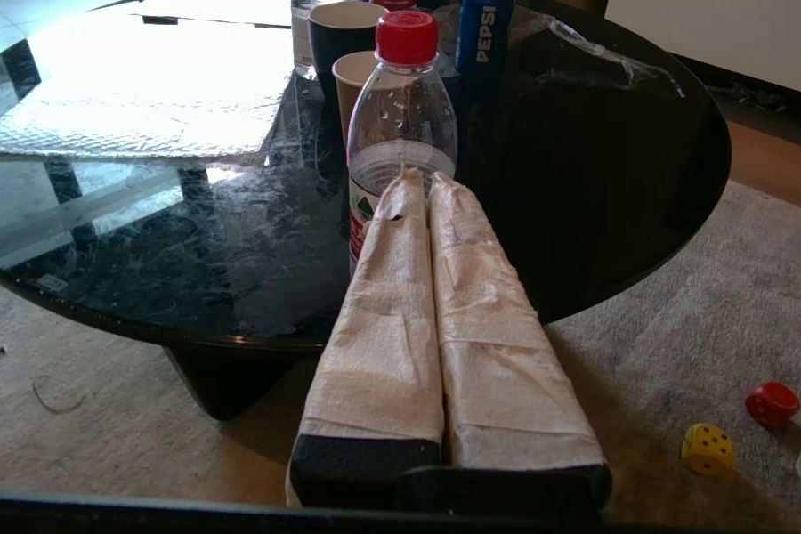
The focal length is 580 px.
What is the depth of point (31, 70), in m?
0.753
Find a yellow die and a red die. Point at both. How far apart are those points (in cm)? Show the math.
Yellow die: at (707, 446), depth ≈ 78.5 cm
Red die: at (771, 401), depth ≈ 84.1 cm
Difference across the image ≈ 13.3 cm
Depth difference = 84.1 - 78.5 = 5.6 cm
Straight-line distance = √(difference across the image² + depth difference²) = √(13.3² + 5.6²) = 14.4 cm
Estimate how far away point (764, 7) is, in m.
1.515
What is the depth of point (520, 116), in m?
0.687
